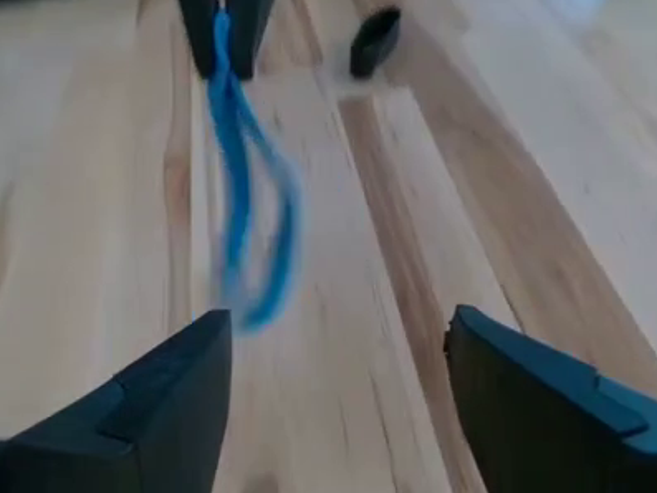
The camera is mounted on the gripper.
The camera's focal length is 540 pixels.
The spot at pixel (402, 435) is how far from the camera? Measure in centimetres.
about 19.3 cm

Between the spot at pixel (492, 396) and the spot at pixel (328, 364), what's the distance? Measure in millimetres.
about 131 mm

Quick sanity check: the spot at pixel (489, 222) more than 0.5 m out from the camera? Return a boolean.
false

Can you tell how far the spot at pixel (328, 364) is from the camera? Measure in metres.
about 0.212 m

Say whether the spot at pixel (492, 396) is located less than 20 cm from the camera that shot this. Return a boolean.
true

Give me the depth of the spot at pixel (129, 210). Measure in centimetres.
about 27.4 cm

